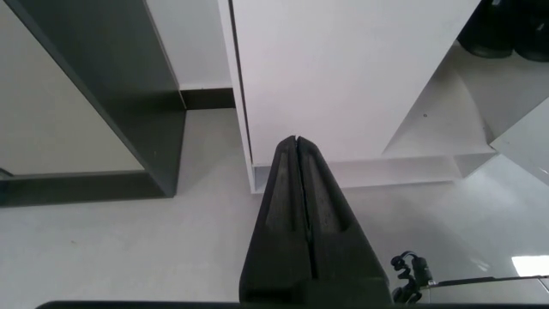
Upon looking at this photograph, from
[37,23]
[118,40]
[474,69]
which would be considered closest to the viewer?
[37,23]

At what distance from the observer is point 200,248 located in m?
0.568

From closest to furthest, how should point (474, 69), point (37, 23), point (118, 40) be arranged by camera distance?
1. point (37, 23)
2. point (118, 40)
3. point (474, 69)

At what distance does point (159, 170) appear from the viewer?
0.535m

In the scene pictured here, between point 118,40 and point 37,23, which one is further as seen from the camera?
point 118,40

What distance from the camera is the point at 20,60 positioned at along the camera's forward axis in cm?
28.8

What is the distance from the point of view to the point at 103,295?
522 millimetres

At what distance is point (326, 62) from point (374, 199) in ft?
1.318

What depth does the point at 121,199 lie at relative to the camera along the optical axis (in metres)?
0.608

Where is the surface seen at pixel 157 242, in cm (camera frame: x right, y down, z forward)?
(-24.0, 17.2, 57.3)

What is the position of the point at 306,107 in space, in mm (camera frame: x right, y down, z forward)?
(45, -70, 383)

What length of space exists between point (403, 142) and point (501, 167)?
1.091 ft

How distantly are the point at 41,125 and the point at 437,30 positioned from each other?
1.657ft

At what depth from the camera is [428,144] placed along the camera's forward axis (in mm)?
527

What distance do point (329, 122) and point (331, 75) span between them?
0.305ft

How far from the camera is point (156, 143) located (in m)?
0.529

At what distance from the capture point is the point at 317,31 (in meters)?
0.284

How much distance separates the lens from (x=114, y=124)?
389 millimetres

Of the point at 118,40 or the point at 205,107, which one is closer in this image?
the point at 118,40

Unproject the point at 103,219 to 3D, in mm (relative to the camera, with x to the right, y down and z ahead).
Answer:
(-367, 130, 597)

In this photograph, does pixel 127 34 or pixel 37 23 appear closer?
pixel 37 23

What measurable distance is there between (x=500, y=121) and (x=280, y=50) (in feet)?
1.466

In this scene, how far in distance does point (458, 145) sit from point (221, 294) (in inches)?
20.77
